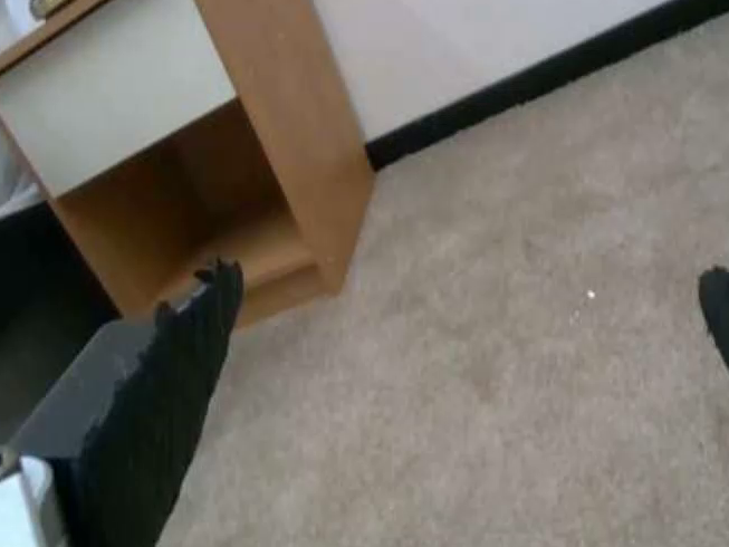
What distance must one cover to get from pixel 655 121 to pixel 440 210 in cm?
34.4

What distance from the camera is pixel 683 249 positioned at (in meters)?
0.57

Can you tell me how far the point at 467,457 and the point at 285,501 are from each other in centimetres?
22.5

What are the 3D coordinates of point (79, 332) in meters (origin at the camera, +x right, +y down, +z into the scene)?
(-0.579, 0.091, 1.179)

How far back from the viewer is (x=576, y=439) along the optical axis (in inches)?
19.36

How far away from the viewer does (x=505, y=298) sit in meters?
0.67

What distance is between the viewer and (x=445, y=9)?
38.06 inches

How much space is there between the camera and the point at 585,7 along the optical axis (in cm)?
91.0

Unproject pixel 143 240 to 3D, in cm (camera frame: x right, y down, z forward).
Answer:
(-40.8, -4.6, 106.3)

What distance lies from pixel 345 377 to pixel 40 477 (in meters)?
0.67

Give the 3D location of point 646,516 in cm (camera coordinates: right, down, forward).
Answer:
(22.8, 14.7, 41.2)

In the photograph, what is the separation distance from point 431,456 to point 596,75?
2.137ft

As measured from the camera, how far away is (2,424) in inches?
37.09

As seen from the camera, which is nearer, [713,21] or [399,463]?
[399,463]

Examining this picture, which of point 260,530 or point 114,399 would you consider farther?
point 260,530

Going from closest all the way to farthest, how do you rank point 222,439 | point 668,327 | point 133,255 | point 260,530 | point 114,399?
point 114,399 → point 668,327 → point 260,530 → point 222,439 → point 133,255

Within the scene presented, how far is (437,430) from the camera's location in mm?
589

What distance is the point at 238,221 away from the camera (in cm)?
112.5

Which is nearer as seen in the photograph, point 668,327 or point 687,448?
point 687,448

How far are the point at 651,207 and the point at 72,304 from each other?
3.617ft

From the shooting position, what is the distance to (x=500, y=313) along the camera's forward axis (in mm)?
660

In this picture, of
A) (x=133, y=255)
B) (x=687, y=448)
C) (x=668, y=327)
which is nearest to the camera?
(x=687, y=448)

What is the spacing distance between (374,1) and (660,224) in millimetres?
597
